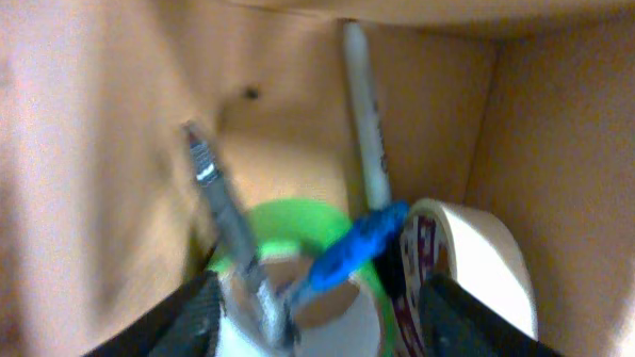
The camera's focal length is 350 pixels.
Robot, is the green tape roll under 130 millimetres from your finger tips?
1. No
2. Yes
2.
